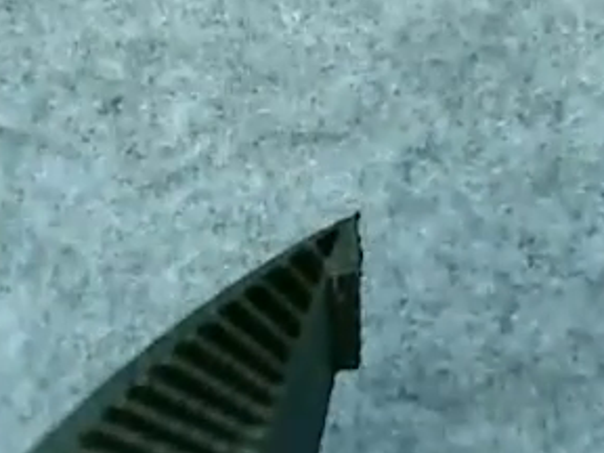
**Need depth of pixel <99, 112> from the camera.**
15.5 cm

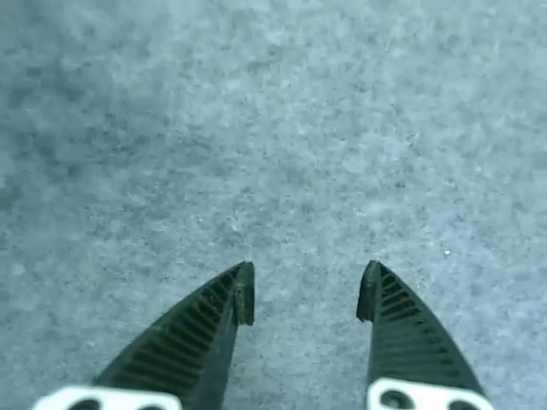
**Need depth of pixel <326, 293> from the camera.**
15.1 cm

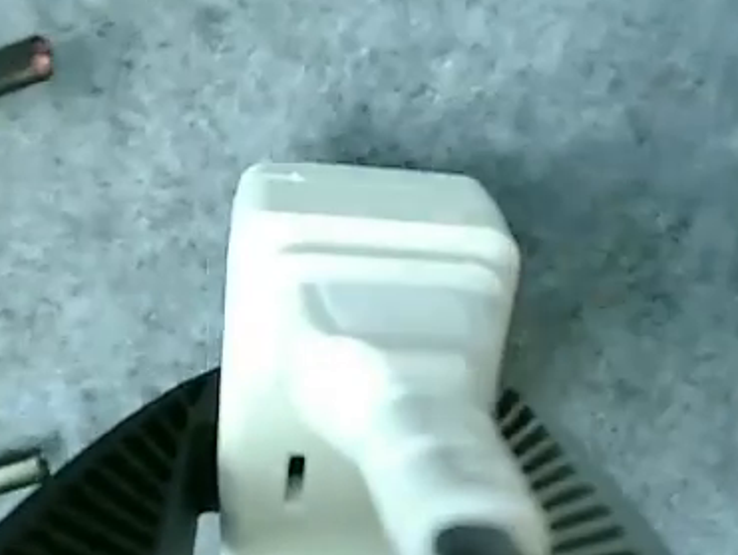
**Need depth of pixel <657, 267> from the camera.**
13.0 cm

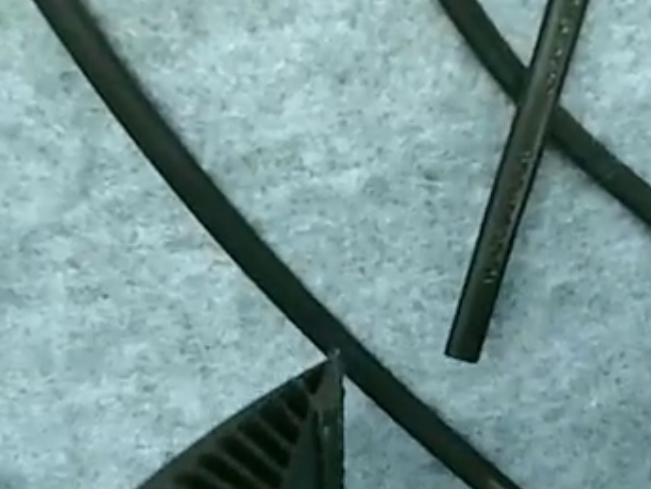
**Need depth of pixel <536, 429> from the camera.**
14.0 cm

